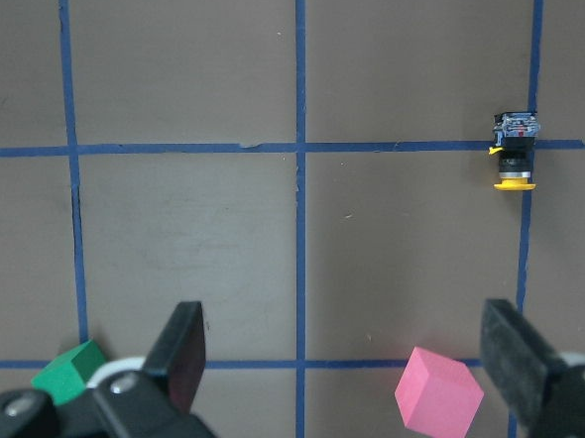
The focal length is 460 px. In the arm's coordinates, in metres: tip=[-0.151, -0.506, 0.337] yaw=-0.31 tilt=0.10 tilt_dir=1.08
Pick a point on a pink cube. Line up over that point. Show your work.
Pink cube: at (437, 393)
Where the gripper would land: (321, 201)
Offset right in the image ≈ 0.107 m
Offset up in the image ≈ -0.178 m
Image right, in the arm's axes = (cos(yaw), sin(yaw)) = (cos(-0.31), sin(-0.31)) = (0.952, -0.305)
Image up, in the arm's axes = (-sin(yaw), cos(yaw)) = (0.305, 0.952)
Move = offset right * image right + offset up * image up = 0.107 * (0.952, -0.305) + (-0.178) * (0.305, 0.952) = (0.048, -0.202) m
Target = tip + move = (-0.151, -0.506) + (0.048, -0.202) = (-0.103, -0.708) m
Distance to move = sqrt(0.048^2 + (-0.202)^2) = 0.208 m
Lined up to begin with (within 0.02 m)? 0.208 >= 0.02, so no
